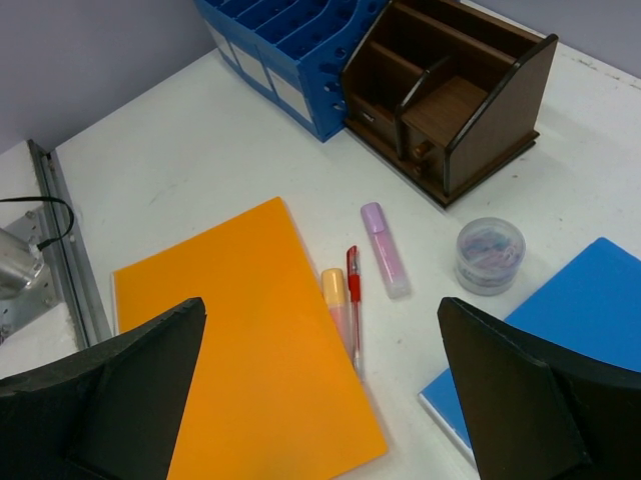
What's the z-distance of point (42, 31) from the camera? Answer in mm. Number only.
605
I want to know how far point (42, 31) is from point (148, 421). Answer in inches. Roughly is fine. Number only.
29
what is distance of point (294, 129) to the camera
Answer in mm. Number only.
567
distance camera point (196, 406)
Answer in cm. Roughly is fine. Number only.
39
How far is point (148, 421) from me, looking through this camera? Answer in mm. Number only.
101
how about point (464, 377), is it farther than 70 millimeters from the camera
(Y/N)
Y.
